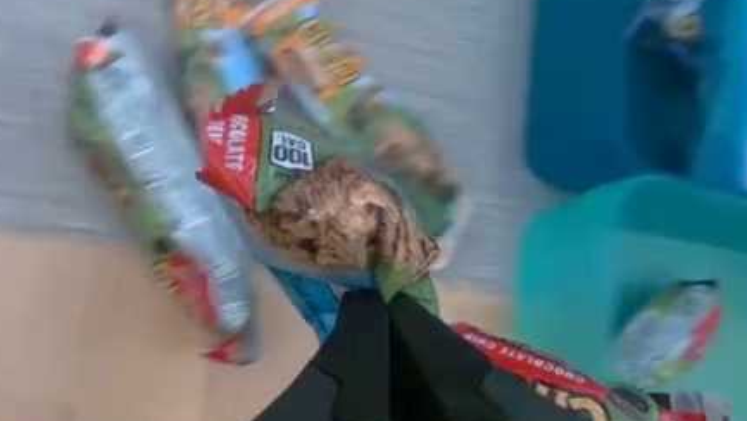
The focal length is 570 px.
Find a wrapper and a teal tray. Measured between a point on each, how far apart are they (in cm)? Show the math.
Wrapper: pixel (130, 131), depth ≈ 20.2 cm
Teal tray: pixel (651, 232), depth ≈ 29.7 cm
Gap in the image plane ≈ 24.7 cm
Depth gap = 29.7 − 20.2 = 9.5 cm
Straight-line distance = √(gap in the image plane² + depth gap²) = √(24.7² + 9.5²) = 26.5 cm
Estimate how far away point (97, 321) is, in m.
0.217
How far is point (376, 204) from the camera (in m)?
0.103
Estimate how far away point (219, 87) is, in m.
0.216
